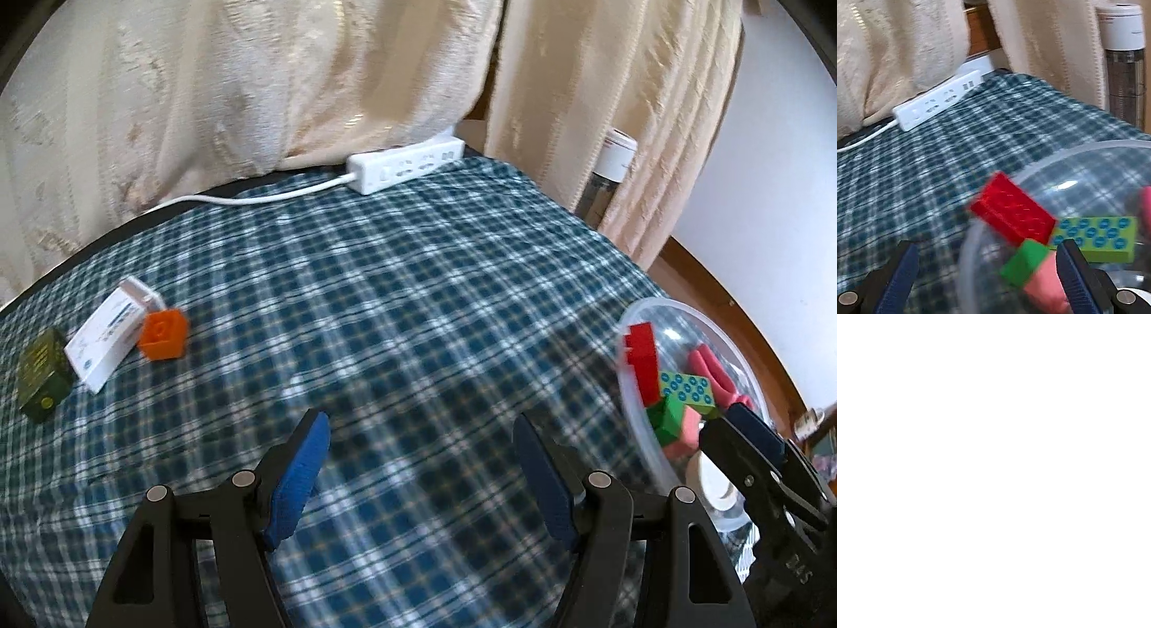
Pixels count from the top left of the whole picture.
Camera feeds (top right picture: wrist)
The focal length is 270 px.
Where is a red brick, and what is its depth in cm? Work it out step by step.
Pixel: (1014, 212)
Edges: (982, 189), (1048, 242)
Span in pixels = √((1048 − 982)² + (242 − 189)²) = 85 px
Real span ≈ 6.3 cm
Distance = focal length × real span / span in pixels = 270 × 6.3 / 85 = 20.0 cm
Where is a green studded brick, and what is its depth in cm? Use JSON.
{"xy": [1096, 238], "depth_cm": 16.8}
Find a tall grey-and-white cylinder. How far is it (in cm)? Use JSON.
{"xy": [1122, 59], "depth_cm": 50.8}
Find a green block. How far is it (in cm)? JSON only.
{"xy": [1025, 264], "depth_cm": 16.1}
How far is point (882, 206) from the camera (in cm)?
30.5
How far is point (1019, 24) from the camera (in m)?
0.53
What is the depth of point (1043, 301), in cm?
13.9
